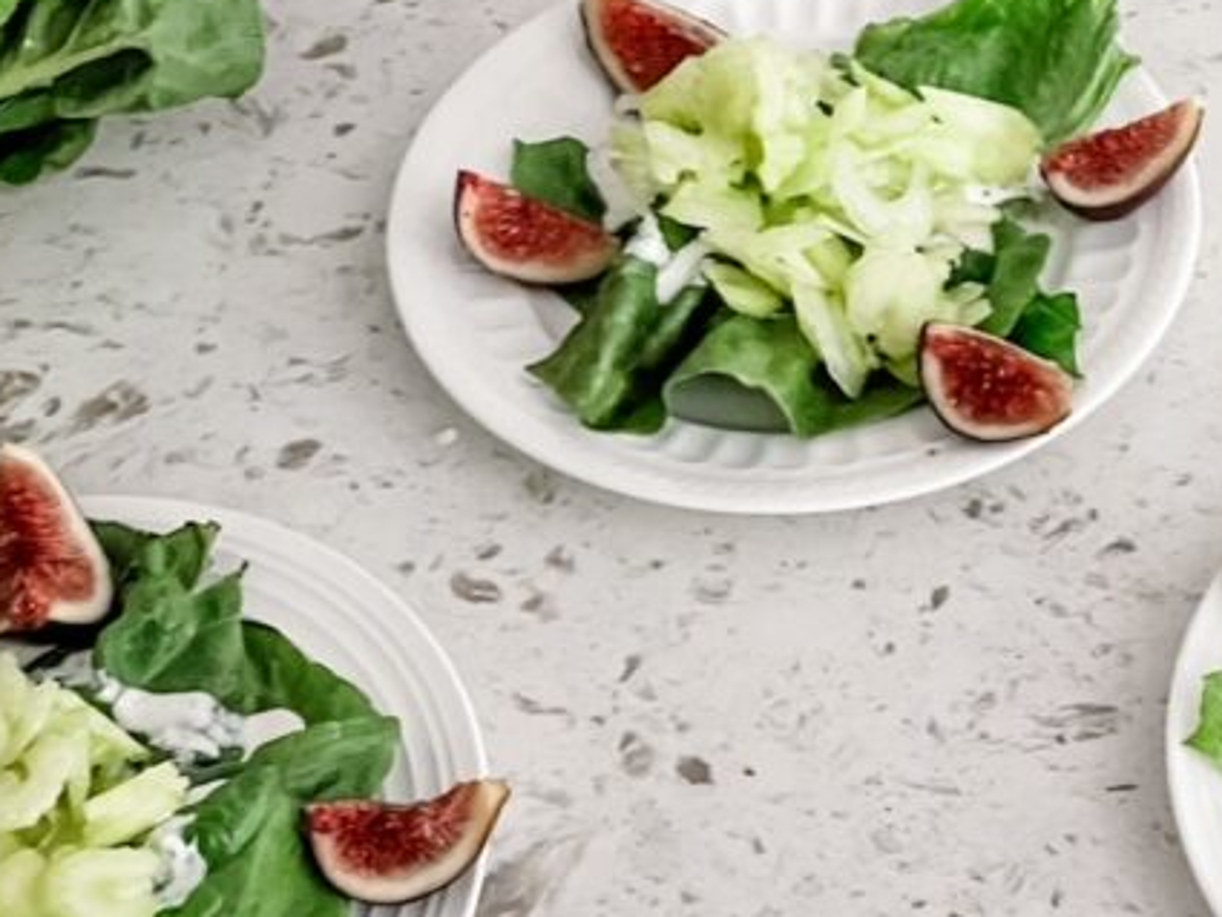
### Compute the depth of the green lettuce leaf seen at [1016, 38] in camera coordinates. A rough figure will do.
Roughly 887 millimeters.

